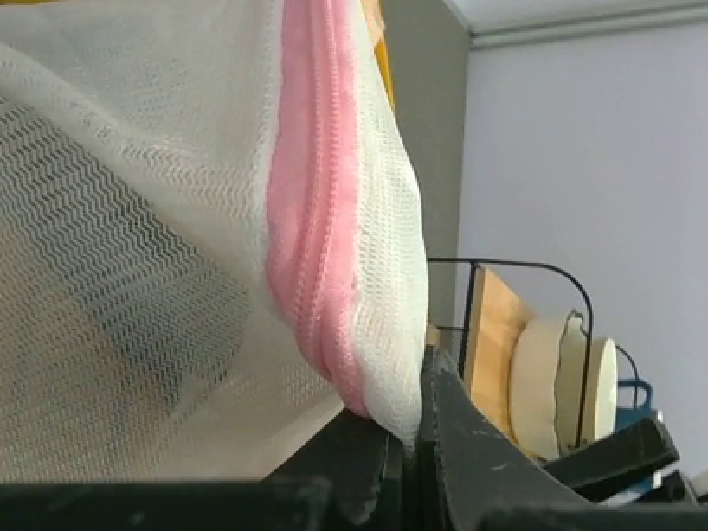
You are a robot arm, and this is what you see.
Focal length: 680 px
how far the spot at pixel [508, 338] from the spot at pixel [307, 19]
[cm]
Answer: 49.0 cm
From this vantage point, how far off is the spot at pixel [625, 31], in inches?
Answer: 36.1 in
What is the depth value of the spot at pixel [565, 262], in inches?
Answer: 35.7 in
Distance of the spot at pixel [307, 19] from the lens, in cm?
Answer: 10.6 cm
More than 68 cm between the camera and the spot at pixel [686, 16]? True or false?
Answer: true
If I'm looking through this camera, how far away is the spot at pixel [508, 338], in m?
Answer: 0.566 m
